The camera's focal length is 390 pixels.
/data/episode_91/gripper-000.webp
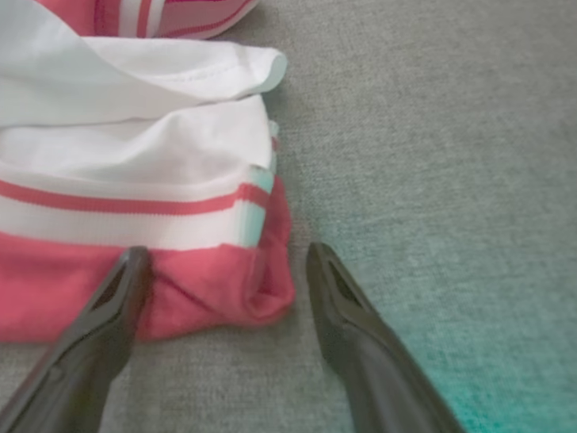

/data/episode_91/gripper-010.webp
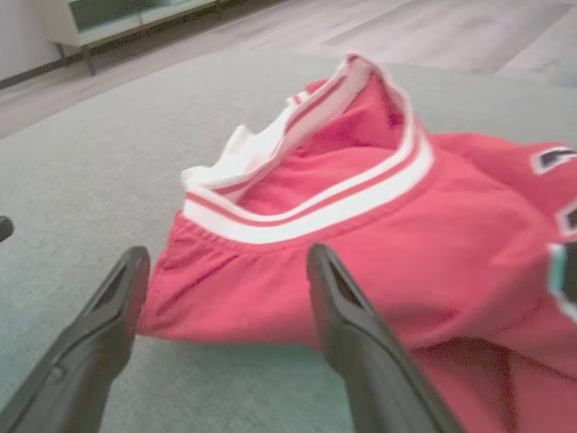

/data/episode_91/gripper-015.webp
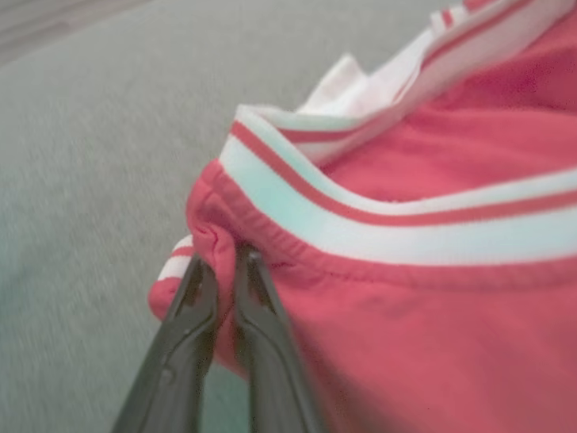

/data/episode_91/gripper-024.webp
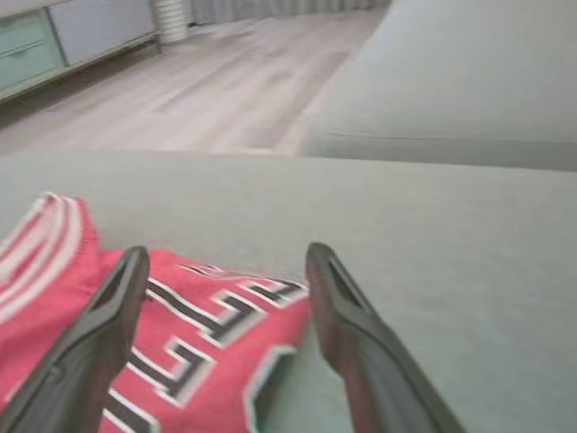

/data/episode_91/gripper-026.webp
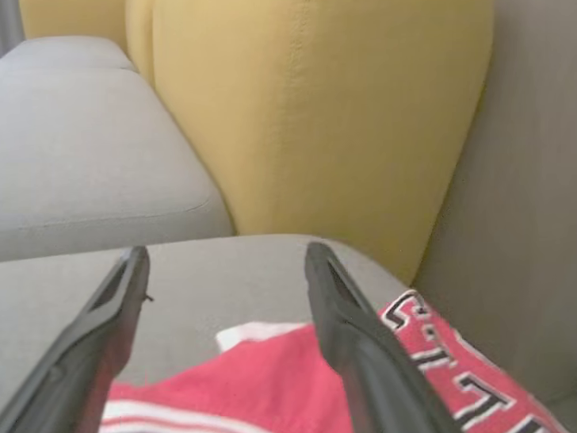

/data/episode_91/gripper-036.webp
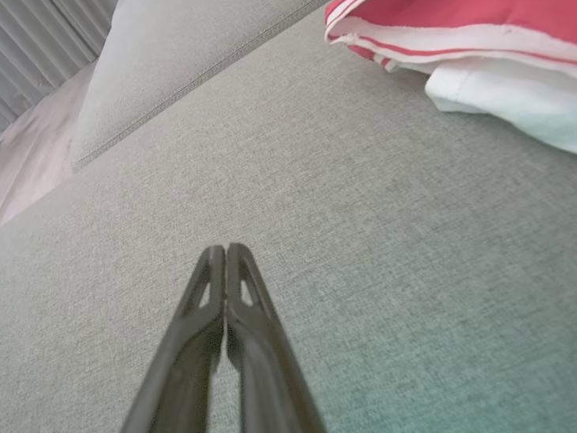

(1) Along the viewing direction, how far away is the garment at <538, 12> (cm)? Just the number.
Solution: 17
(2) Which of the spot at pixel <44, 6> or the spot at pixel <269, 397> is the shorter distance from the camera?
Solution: spot at pixel <269, 397>
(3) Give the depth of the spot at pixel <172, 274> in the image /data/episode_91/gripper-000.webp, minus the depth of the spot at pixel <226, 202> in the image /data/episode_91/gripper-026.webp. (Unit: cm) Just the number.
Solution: -53
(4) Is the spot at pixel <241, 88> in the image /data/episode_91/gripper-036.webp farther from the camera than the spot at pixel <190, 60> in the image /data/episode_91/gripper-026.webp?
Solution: No
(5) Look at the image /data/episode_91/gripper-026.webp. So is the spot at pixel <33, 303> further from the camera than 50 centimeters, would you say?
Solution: No
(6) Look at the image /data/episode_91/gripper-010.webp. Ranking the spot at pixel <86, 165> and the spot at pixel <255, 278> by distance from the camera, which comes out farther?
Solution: spot at pixel <86, 165>
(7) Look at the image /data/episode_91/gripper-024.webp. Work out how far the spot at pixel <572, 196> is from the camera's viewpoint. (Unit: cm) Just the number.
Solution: 30
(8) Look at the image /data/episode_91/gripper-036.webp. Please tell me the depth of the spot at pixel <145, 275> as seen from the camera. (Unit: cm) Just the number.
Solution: 21
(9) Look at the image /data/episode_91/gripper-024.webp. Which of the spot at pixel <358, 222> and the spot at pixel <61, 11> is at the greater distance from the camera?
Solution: spot at pixel <61, 11>
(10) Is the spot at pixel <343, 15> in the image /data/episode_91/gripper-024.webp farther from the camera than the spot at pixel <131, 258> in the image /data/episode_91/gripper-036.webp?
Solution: Yes
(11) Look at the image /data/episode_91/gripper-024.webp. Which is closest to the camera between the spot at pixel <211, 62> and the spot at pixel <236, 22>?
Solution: spot at pixel <211, 62>
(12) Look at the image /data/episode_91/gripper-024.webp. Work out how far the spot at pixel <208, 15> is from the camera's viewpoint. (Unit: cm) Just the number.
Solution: 360
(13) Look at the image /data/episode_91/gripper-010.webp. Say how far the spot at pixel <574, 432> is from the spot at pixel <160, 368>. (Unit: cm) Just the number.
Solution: 15
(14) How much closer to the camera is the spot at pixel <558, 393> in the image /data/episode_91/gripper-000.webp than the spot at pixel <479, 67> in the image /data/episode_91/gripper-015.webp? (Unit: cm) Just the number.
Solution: 9
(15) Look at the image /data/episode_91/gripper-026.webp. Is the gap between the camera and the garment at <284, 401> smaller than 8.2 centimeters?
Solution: No
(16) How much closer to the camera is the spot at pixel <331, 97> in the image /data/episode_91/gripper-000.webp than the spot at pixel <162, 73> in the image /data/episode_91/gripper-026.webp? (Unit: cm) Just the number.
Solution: 108
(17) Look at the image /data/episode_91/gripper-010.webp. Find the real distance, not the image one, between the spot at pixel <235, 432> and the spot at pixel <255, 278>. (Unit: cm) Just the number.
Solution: 6
